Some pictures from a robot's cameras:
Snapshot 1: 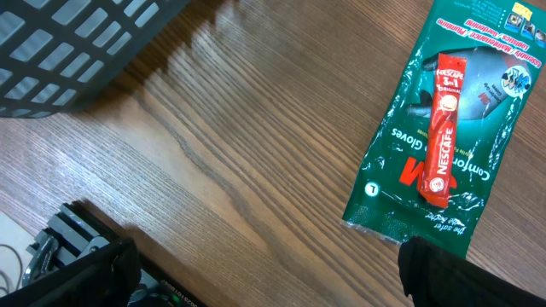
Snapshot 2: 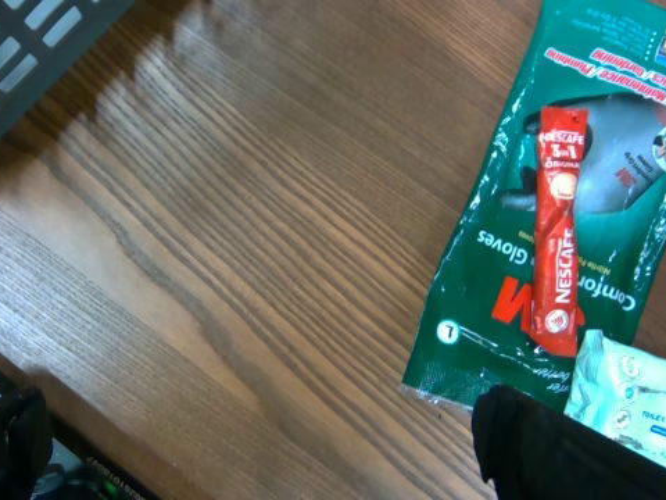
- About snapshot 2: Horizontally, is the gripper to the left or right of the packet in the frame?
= left
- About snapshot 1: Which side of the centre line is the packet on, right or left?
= right
